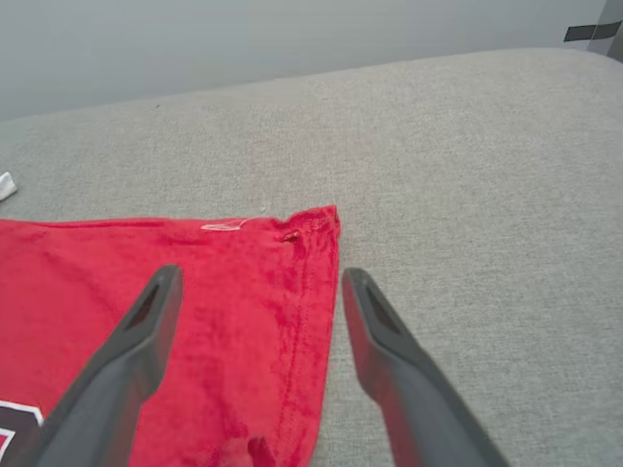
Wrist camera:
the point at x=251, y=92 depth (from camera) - 41.3 cm
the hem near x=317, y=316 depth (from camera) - 21.9 cm
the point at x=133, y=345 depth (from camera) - 7.5 cm
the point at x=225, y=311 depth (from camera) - 22.3 cm
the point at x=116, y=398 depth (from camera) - 6.5 cm
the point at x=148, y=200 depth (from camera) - 29.2 cm
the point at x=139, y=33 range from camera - 57.8 cm
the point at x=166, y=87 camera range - 64.6 cm
